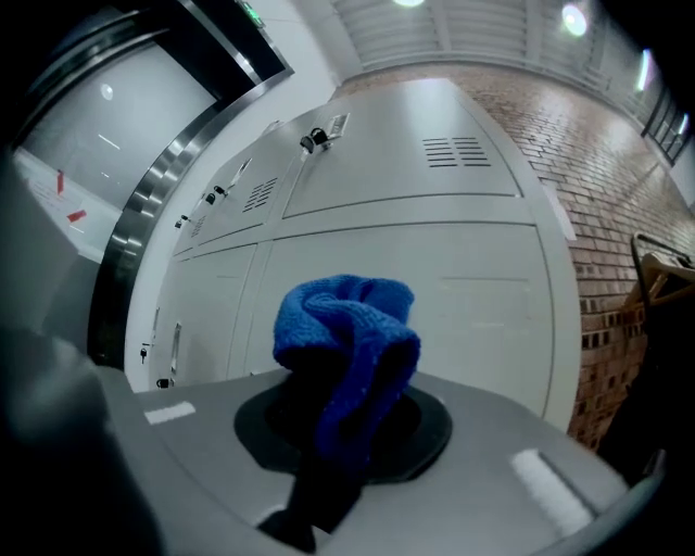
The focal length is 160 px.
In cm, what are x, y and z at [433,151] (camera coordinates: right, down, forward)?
(9.4, -14.1, 14.4)

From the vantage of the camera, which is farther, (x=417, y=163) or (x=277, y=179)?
(x=277, y=179)

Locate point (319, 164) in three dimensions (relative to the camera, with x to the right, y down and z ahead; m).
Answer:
(-0.042, -0.164, 0.208)

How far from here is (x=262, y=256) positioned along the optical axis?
183mm

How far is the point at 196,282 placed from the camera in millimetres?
247

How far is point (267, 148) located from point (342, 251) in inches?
17.03

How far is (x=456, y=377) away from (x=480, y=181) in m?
0.163

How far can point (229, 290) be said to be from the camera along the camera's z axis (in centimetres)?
19.0

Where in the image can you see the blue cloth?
[344, 327]

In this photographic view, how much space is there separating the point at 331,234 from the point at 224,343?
0.602ft

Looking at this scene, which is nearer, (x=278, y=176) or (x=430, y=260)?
(x=430, y=260)

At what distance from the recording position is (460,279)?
0.100m

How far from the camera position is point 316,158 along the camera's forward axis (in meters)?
0.219

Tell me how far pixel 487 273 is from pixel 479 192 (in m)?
0.076

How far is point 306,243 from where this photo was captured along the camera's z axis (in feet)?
0.529

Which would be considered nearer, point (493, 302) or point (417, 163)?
point (493, 302)

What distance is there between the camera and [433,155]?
142 millimetres

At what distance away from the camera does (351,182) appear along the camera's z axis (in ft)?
0.556
